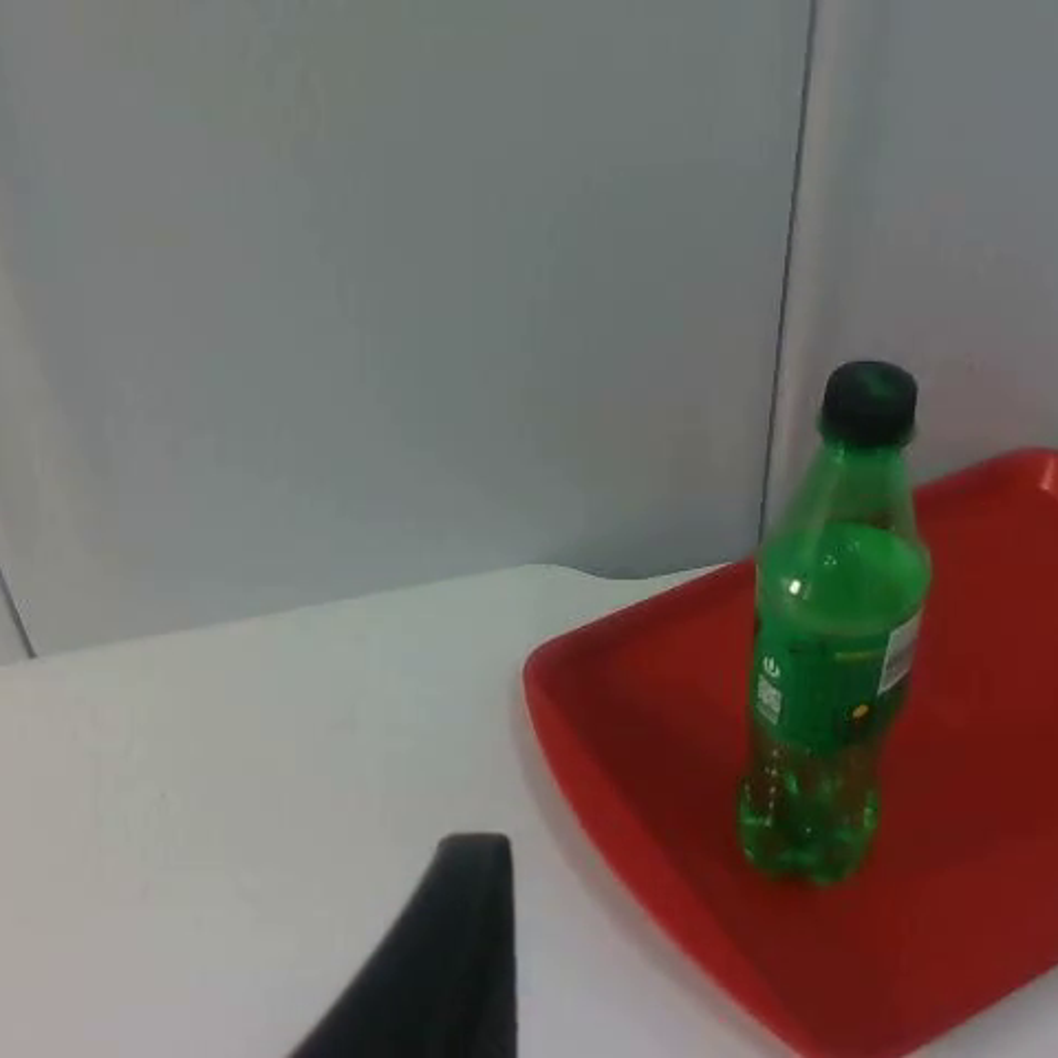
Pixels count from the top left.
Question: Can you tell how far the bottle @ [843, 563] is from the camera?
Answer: Looks like 0.461 meters.

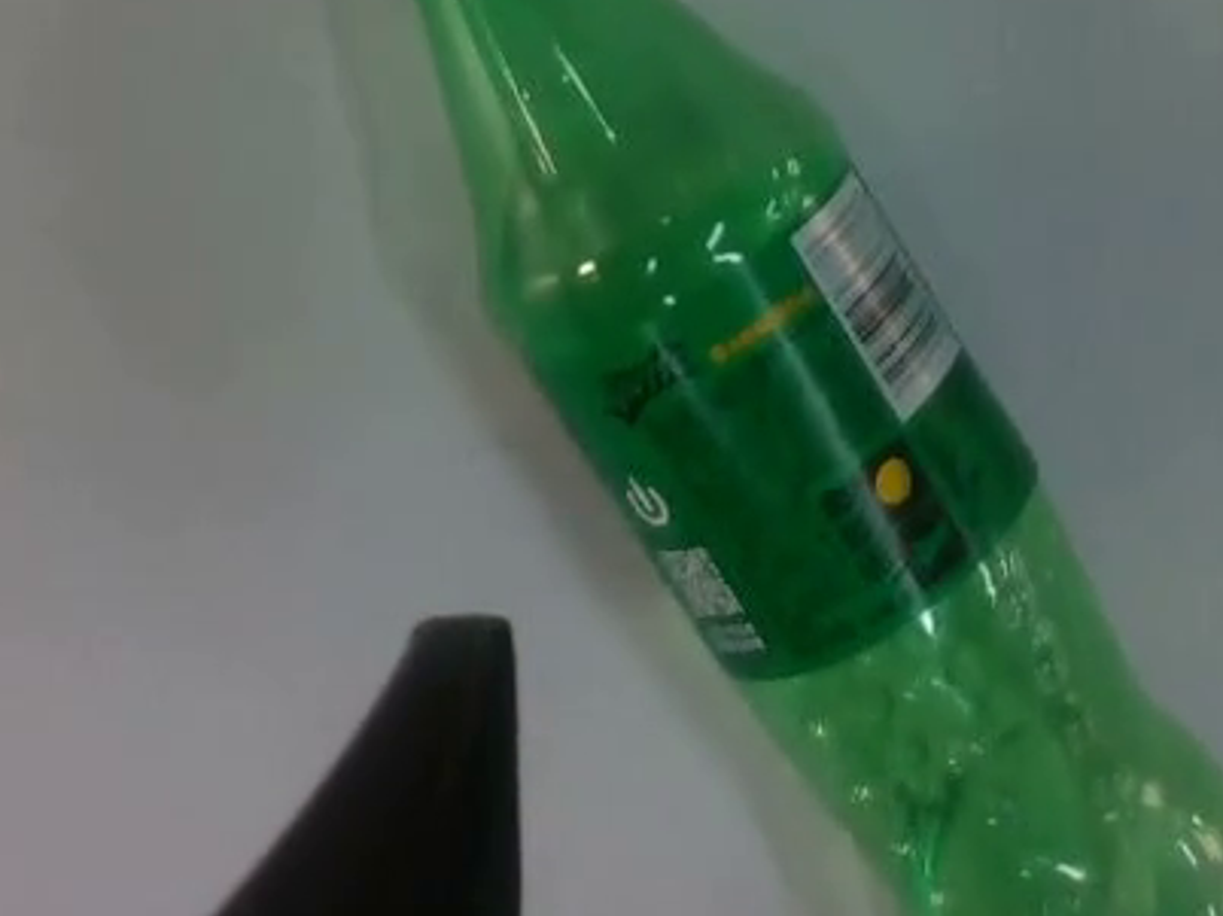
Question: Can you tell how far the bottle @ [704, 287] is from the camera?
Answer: Looks like 0.270 meters.

